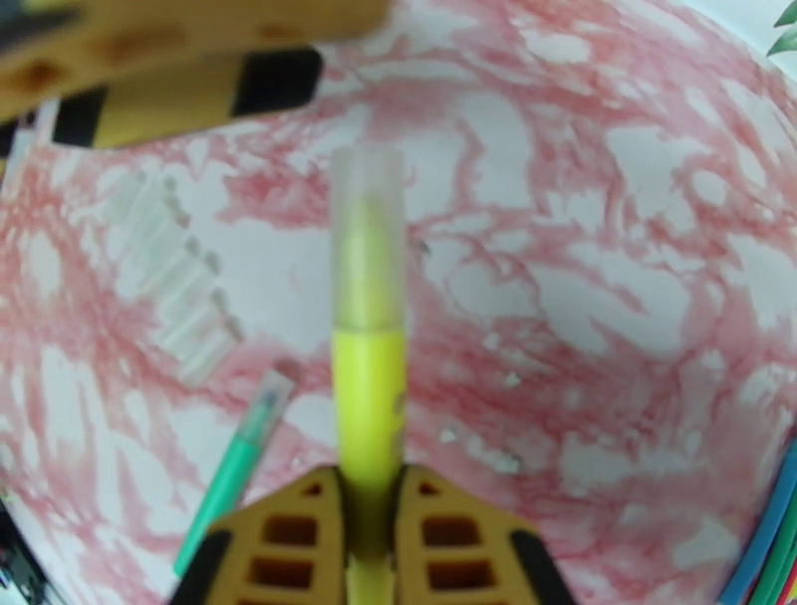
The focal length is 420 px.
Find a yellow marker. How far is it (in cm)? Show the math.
Location: (369, 349)
Edge pixels: (333, 375), (405, 374)
Apparent span = sqrt((405 - 333)^2 + (375 - 374)^2) = 72 px
True span: about 1.4 cm
Depth = focal length * true span / apparent span = 420 * 1.4 / 72 = 8.2 cm
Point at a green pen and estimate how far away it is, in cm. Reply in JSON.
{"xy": [247, 446], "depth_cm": 17.1}
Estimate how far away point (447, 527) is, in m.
0.071
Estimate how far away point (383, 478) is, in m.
0.078
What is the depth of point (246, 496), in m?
0.175
